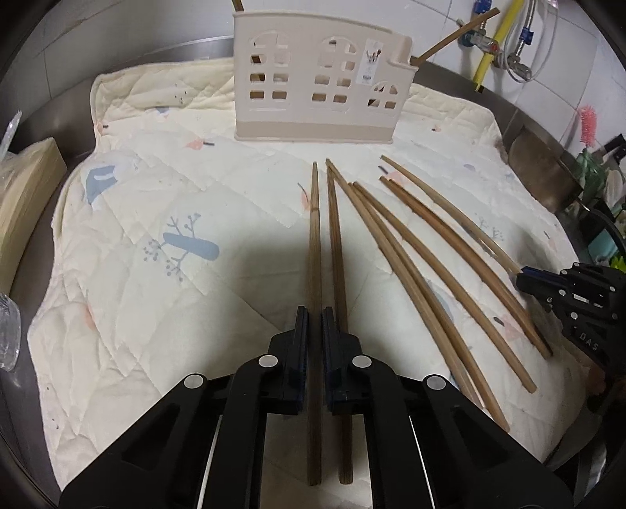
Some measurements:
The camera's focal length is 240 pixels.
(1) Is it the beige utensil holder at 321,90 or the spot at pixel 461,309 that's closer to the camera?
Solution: the spot at pixel 461,309
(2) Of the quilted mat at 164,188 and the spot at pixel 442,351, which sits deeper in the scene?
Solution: the quilted mat at 164,188
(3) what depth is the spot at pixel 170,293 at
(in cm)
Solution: approx. 12.9 cm
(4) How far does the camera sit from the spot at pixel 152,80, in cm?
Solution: approx. 18.7 cm
